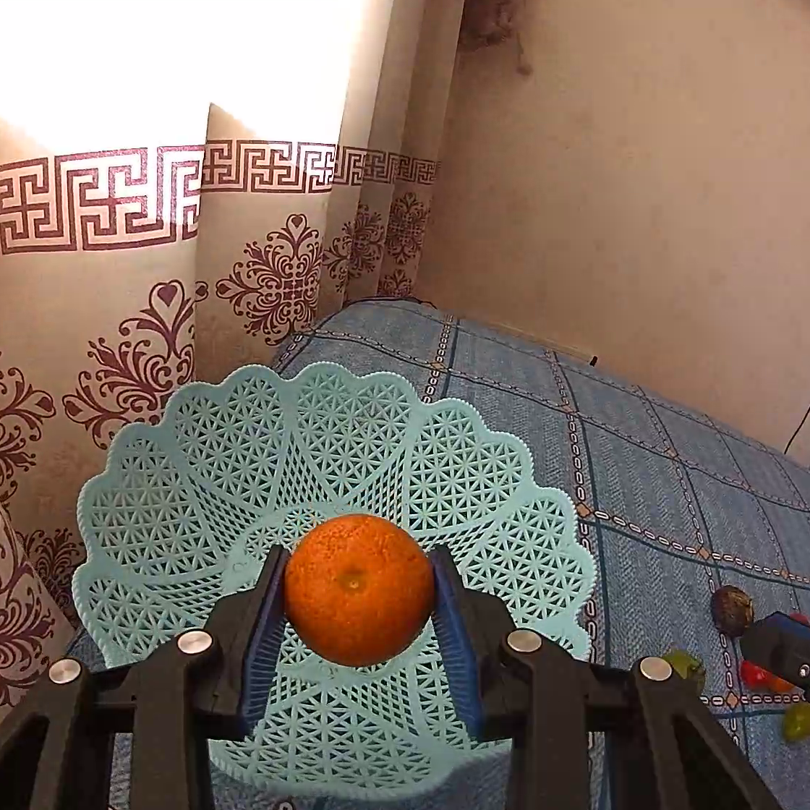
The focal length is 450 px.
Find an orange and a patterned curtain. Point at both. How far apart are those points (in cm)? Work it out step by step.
Orange: at (359, 589), depth: about 9.3 cm
Patterned curtain: at (22, 321), depth: about 18.5 cm
Offset across the image: about 20.7 cm
Depth offset = 18.5 - 9.3 = 9.2 cm
Straight-line distance = sqrt(offset across the image^2 + depth offset^2) = sqrt(20.7^2 + 9.2^2) = 22.7 cm
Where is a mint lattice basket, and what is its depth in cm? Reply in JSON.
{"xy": [189, 495], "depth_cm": 21.2}
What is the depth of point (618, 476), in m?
0.32
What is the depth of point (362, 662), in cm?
9.6
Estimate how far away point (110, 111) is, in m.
0.13
